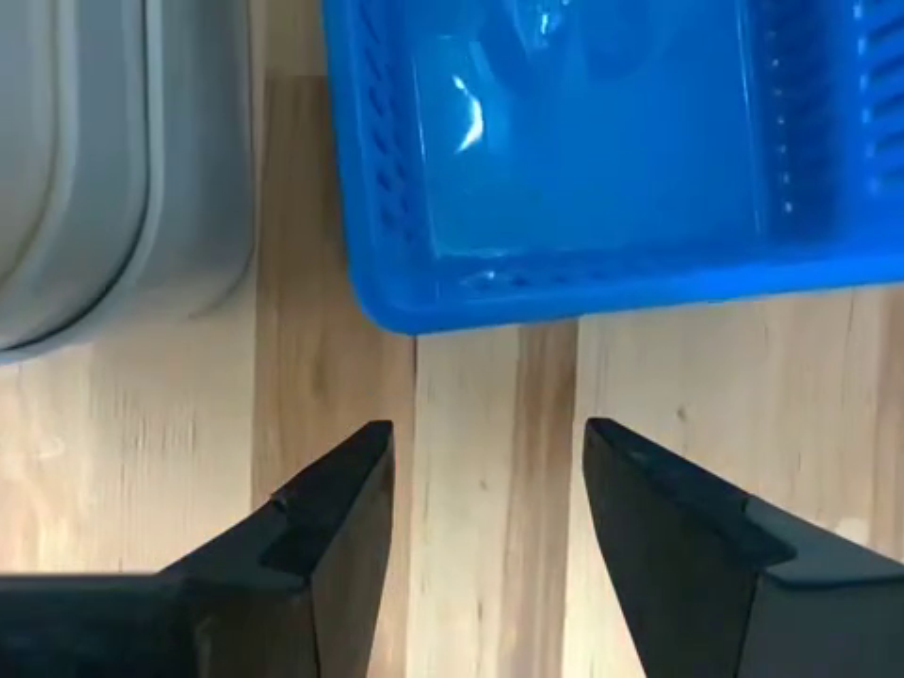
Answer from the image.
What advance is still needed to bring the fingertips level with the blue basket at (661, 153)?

7.8 centimeters more.

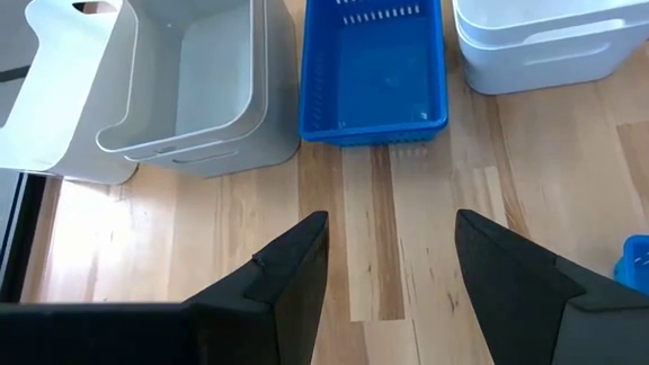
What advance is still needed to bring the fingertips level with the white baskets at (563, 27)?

14.2 centimeters more.

